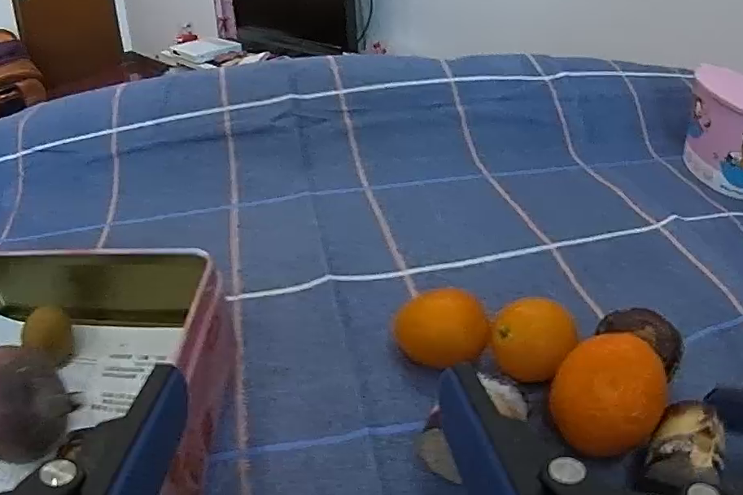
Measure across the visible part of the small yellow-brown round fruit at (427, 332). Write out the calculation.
Real size ≈ 3.9 cm
Opposite edges: (396, 343), (486, 314)
Apparent size = sqrt((486 - 396)^2 + (343 - 314)^2) = 95 px
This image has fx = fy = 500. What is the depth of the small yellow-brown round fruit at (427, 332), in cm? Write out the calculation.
Depth = focal length * real size / apparent size = 500 * 3.9 / 95 = 20.5 cm
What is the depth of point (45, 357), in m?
0.178
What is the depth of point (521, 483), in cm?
7.0
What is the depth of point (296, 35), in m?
1.740
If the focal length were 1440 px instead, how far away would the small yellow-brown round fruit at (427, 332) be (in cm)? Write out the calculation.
Depth = focal length * real size / apparent size = 1440 * 3.9 / 95 = 59.1 cm
